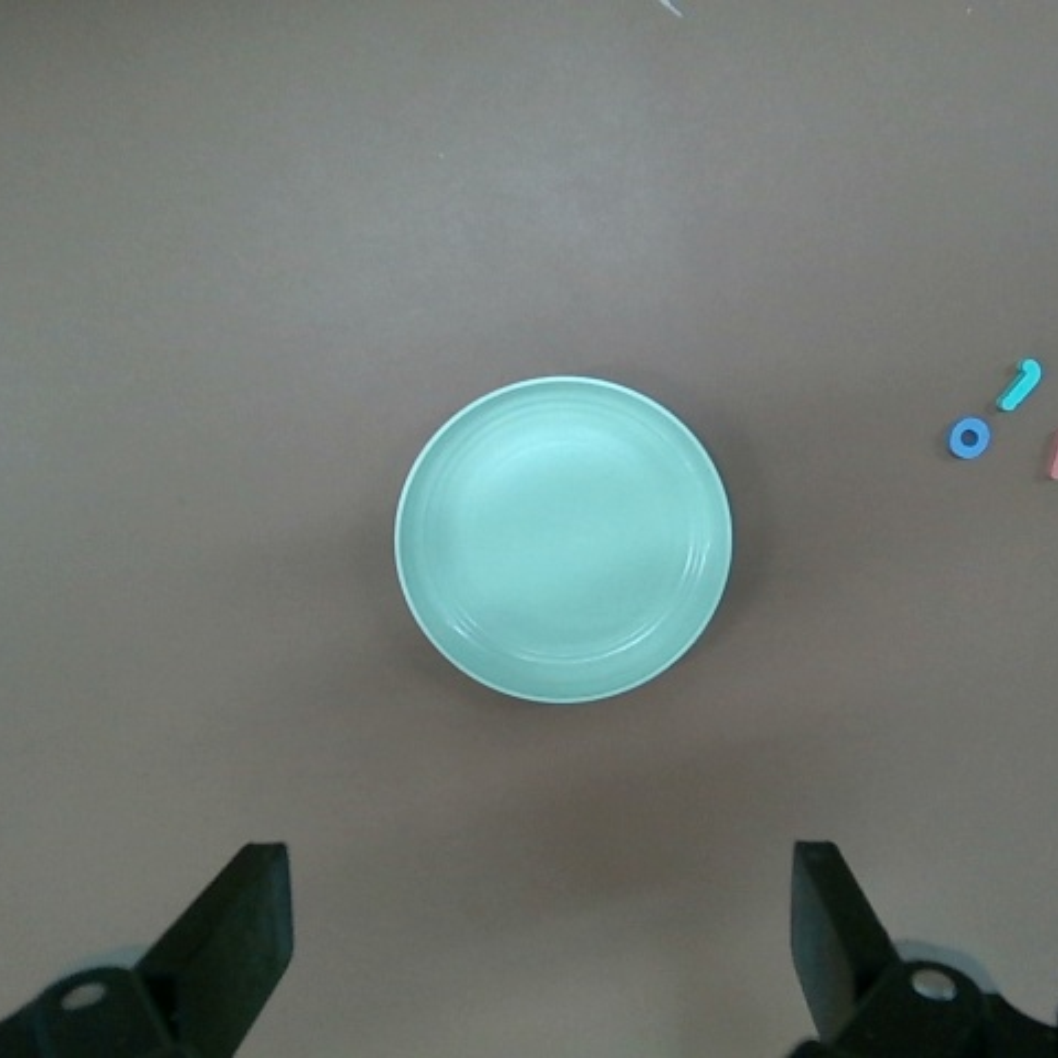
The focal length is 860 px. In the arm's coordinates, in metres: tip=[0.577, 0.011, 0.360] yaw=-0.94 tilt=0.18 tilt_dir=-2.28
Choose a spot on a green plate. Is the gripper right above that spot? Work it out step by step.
Green plate: at (563, 523)
Where the gripper would land: (553, 484)
Offset right in the image ≈ 0.006 m
Offset up in the image ≈ -0.024 m
Image right, in the arm's axes = (cos(yaw), sin(yaw)) = (cos(-0.94), sin(-0.94)) = (0.590, -0.808)
Image up, in the arm's axes = (-sin(yaw), cos(yaw)) = (0.808, 0.590)
Move = offset right × image right + offset up × image up = 0.006 × (0.590, -0.808) + (-0.024) × (0.808, 0.590) = (-0.016, -0.019) m
Goal = tip + move = (0.577, 0.011) + (-0.016, -0.019) = (0.561, -0.008) m
Distance to move = √((-0.016)² + (-0.019)²) = 0.025 m
Lined up (within 0.02 m)? 0.025 ≥ 0.02, so no
